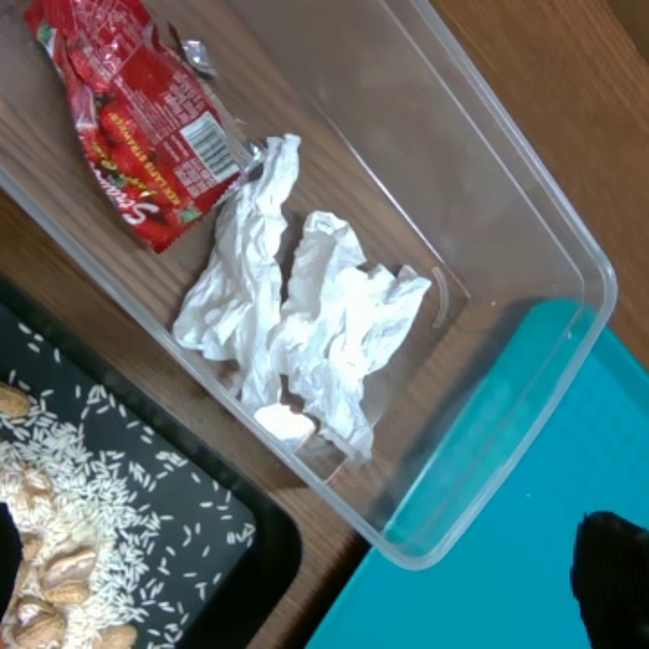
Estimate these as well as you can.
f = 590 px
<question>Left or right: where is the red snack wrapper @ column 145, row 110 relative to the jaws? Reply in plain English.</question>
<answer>The side of the gripper that the red snack wrapper @ column 145, row 110 is on is the left.</answer>
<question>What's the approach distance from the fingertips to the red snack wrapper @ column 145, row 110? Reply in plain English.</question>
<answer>The axial distance from the jaws to the red snack wrapper @ column 145, row 110 is 22.7 centimetres.</answer>
